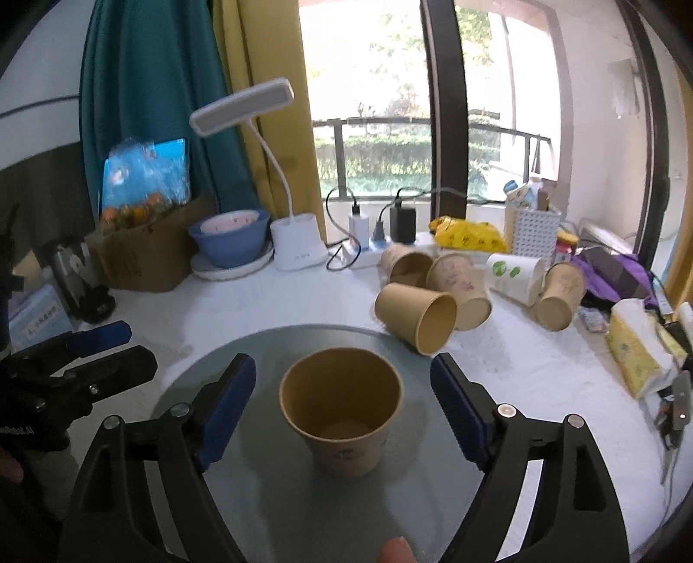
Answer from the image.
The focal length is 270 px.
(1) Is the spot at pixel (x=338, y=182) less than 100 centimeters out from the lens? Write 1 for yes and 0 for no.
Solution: 0
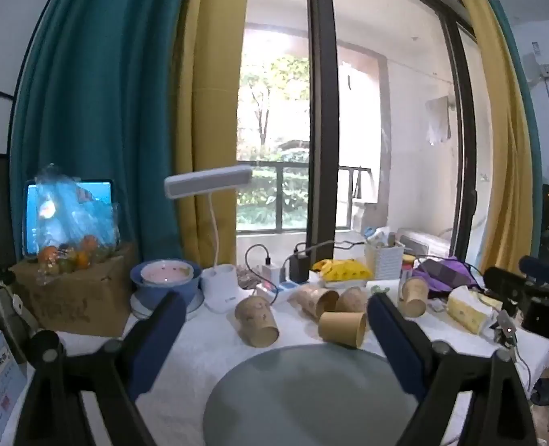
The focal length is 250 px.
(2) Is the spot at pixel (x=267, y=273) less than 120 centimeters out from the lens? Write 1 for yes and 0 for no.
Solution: 1
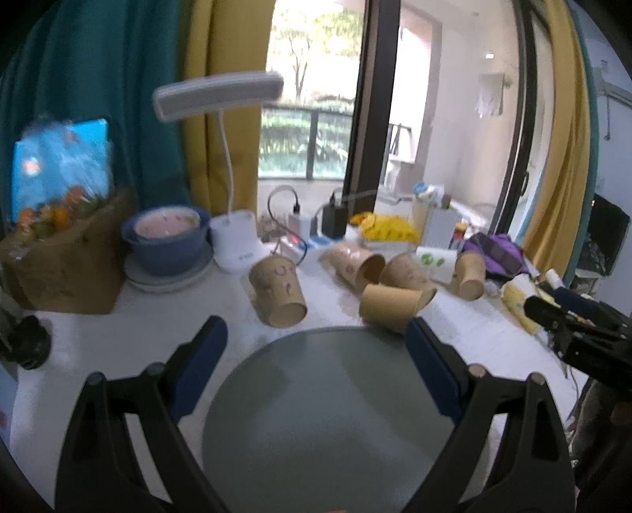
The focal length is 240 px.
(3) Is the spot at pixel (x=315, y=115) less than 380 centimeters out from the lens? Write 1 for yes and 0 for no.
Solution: 1
